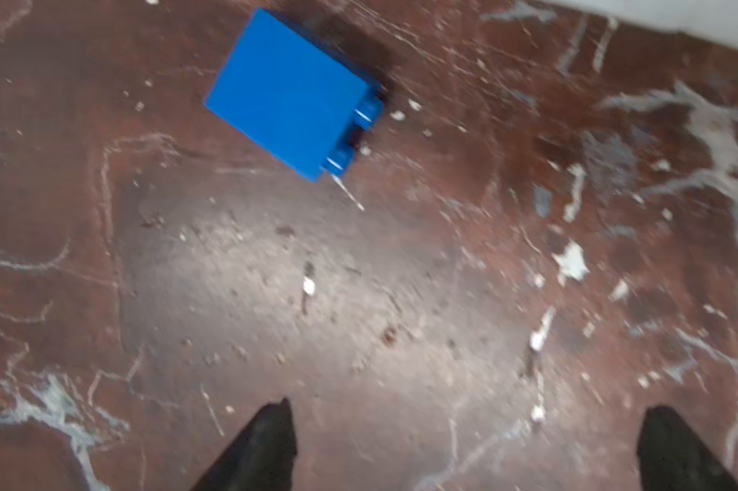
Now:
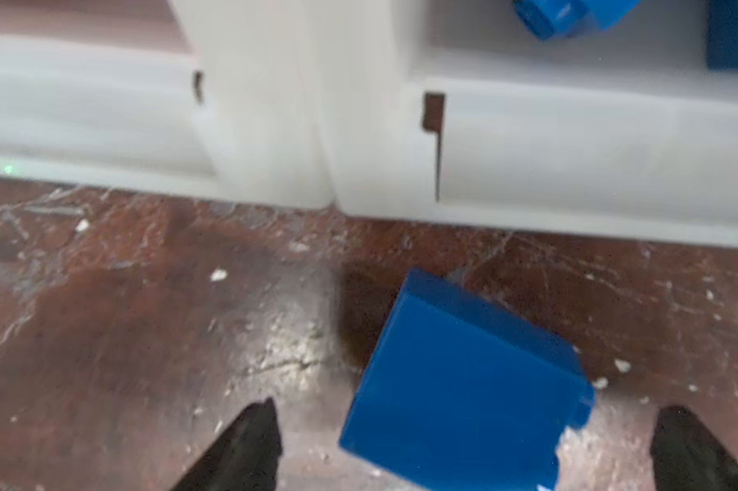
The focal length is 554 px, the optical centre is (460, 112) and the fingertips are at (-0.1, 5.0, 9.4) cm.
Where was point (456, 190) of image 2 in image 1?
out of view
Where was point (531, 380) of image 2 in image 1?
[331, 82]
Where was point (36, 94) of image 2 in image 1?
out of view
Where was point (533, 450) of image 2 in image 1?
[326, 131]
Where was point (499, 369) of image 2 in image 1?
[314, 68]
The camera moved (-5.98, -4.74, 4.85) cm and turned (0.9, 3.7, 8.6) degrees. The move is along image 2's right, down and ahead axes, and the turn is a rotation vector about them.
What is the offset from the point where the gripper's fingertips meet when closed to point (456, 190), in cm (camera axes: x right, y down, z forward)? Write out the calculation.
Same point in image 1: out of view, so can't triangulate
Depth by eye ≈ 8.0 cm
Right of the camera = (x - centre x) · depth / focal length = (456 - 460) · 8.0 / 554 = -0.1 cm
Down from the camera = (y - centre y) · depth / focal length = (190 - 112) · 8.0 / 554 = 1.1 cm
From the fingertips = (right, down, depth) - fingertips = (-0.1, 1.1, 8.0) - (-0.1, 5.0, 9.4) = (0.0, -3.9, -1.4) cm
Between the fingers? no
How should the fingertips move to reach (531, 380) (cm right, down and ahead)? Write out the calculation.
Same point in image 1: (331, 82)
Lens distortion: small
Without the rotation = (331, 82) rotated by (-0.9, -3.7, -8.6) degrees = (290, 113)
Parallax in y = 113 - 380 = -267 px
Pixels from centre = 113 - 112 = 1 px
Depth = (focal length · move down - pixels from centre · move ahead) / parallax = (554 · (-4.74) - 1 · 4.85) / (-267) = (-2625.96 - 4.85) / (-267) = -2630.81 / (-267) = 9.9 cm
Right of the camera ≈ 1.3 cm
Down from the camera ≈ 4.5 cm
From the fingertips = (right, down, depth) - fingertips = (1.3, 4.5, 9.9) - (-0.1, 5.0, 9.4) = (1.4, -0.5, 0.5) cm
Between the fingers? maybe
